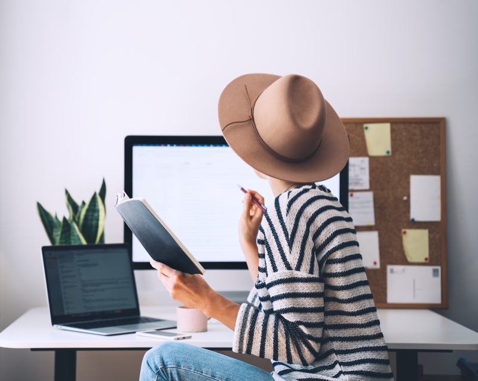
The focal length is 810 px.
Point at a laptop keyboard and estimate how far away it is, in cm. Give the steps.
Pixel: (116, 322)
Edges: (69, 325), (161, 319)
Size in the image = sqrt((161 - 69)^2 + (325 - 319)^2) = 92 px
True size ≈ 24.8 cm
Distance = focal length * true size / size in the image = 810 * 24.8 / 92 = 218.3 cm
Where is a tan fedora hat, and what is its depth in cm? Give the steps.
Pixel: (282, 127)
Edges: (223, 91), (346, 163)
Size in the image = sqrt((346 - 223)^2 + (163 - 91)^2) = 143 px
True size ≈ 32.2 cm
Distance = focal length * true size / size in the image = 810 * 32.2 / 143 = 182.4 cm
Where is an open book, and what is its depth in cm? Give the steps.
Pixel: (155, 234)
Edges: (117, 196), (193, 273)
Size in the image = sqrt((193 - 117)^2 + (273 - 196)^2) = 108 px
True size ≈ 24.0 cm
Distance = focal length * true size / size in the image = 810 * 24.0 / 108 = 180.0 cm
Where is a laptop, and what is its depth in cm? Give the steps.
Pixel: (95, 290)
Edges: (41, 249), (175, 327)
Size in the image = sqrt((175 - 41)^2 + (327 - 249)^2) = 155 px
True size ≈ 42.7 cm
Distance = focal length * true size / size in the image = 810 * 42.7 / 155 = 223.1 cm
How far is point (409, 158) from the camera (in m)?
2.54
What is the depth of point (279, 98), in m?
1.77
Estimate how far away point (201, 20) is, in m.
2.60
